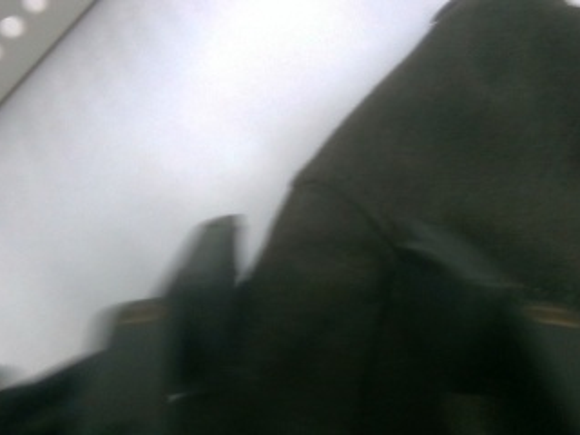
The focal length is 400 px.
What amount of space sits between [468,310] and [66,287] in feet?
0.566

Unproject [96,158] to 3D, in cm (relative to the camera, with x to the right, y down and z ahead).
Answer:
(-9.1, -2.8, 18.4)

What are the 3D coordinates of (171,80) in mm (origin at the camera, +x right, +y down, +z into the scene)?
(-56, -64, 184)

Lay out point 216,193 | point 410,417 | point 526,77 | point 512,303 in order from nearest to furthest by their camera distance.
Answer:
point 512,303 → point 410,417 → point 526,77 → point 216,193

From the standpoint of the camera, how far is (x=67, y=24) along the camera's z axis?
18.8 centimetres

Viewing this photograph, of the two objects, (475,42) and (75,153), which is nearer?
(475,42)

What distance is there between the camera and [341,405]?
4.11 inches

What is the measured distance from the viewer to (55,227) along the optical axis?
183 mm

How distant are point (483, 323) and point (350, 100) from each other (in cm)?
12.2

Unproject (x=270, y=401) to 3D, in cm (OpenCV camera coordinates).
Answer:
(-0.5, 4.8, 10.3)

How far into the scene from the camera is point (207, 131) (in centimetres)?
18.0

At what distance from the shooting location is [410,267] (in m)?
0.093

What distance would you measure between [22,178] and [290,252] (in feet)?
0.499

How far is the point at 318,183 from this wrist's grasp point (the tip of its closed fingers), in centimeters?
2.1

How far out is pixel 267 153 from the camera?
175mm

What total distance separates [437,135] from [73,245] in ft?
0.534

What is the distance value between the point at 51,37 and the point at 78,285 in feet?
0.392

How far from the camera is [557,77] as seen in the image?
13.5cm

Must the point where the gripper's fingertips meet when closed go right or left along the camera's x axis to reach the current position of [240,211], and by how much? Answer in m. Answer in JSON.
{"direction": "left", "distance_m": 0.029}

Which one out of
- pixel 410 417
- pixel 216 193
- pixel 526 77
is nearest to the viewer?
pixel 410 417

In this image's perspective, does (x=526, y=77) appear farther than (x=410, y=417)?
Yes

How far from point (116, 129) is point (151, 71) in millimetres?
32

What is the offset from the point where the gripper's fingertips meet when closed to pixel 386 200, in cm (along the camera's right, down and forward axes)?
(2.2, -1.2, 0.7)

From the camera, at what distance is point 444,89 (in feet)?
0.440

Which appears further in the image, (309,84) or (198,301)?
(309,84)

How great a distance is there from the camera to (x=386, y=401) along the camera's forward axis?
103 mm

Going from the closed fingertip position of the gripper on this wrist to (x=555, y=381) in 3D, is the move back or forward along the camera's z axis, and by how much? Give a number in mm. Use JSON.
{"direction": "back", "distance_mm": 55}
